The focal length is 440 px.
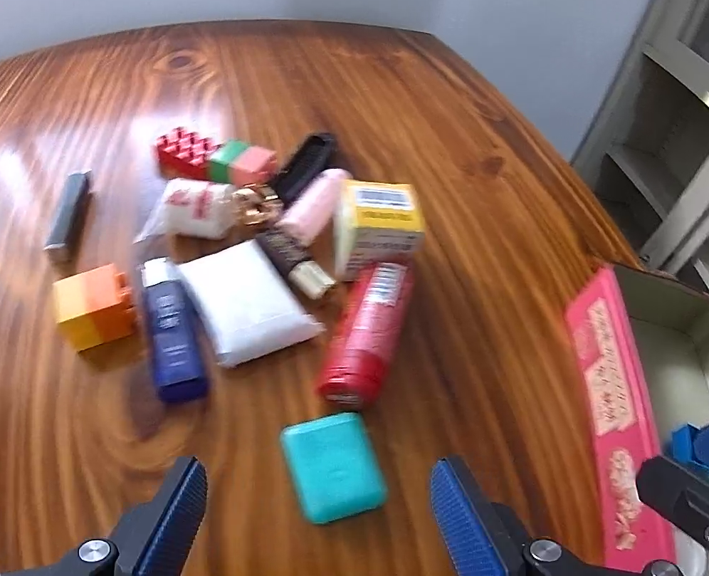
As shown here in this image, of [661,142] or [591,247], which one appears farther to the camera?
[661,142]

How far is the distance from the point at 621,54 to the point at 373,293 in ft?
3.75

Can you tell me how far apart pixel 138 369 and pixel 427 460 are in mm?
169

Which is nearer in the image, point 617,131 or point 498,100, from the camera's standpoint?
point 498,100

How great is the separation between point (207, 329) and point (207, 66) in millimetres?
393

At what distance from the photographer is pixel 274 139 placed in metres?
0.38

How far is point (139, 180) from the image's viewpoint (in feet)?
1.04

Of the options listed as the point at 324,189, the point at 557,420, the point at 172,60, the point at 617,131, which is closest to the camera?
the point at 557,420

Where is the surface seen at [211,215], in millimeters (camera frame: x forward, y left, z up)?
(264, 89, 48)

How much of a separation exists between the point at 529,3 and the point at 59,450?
1061mm

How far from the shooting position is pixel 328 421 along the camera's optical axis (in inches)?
8.22

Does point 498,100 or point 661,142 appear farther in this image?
point 661,142

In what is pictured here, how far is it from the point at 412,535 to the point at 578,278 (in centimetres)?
26.2

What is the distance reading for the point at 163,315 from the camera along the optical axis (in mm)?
221

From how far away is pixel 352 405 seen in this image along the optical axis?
224mm

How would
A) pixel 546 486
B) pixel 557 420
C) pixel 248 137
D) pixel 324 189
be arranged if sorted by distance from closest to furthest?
1. pixel 546 486
2. pixel 557 420
3. pixel 324 189
4. pixel 248 137

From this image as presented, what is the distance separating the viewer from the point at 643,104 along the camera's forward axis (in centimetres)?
98.7

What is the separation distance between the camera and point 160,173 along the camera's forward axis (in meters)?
0.33

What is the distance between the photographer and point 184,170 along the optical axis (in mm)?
322

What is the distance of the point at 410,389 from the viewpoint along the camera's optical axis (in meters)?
0.25

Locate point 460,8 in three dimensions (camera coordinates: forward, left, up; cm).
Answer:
(74.7, -22.6, 57.9)

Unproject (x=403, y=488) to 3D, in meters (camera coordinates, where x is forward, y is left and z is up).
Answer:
(0.210, -0.027, -0.103)

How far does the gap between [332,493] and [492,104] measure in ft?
1.76
